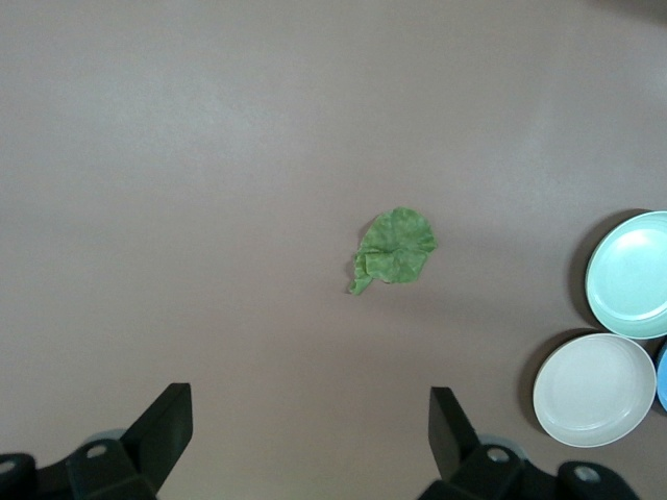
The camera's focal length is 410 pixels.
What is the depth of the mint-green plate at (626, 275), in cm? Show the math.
Actual size ≈ 17.9 cm
Edges: (626, 221), (626, 335)
Apparent size = 335 - 221 = 114 px
Depth = focal length × actual size / apparent size = 410 × 17.9 / 114 = 64.4 cm
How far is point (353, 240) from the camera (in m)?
0.597
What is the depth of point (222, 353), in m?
0.622
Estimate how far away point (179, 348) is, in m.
0.618
